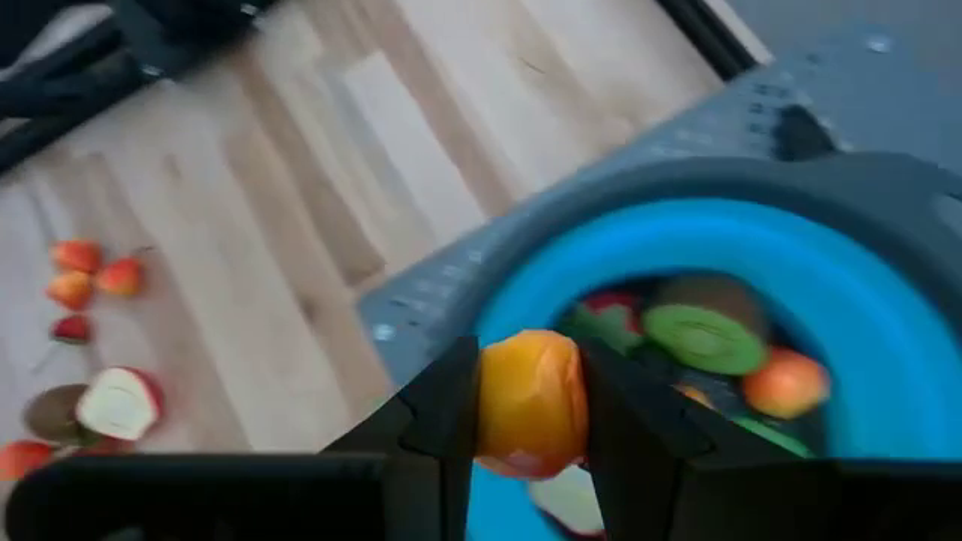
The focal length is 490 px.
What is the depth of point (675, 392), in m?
0.08
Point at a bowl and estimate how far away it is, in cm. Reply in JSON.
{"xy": [842, 299], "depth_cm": 19.2}
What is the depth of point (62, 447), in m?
0.41
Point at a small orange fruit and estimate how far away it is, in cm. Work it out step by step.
Location: (529, 394)
Edges: (530, 477), (536, 331)
Size in the image = sqrt((536 - 530)^2 + (477 - 331)^2) = 146 px
True size ≈ 2.7 cm
Depth = focal length * true size / size in the image = 490 * 2.7 / 146 = 9.1 cm
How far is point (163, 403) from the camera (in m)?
0.41
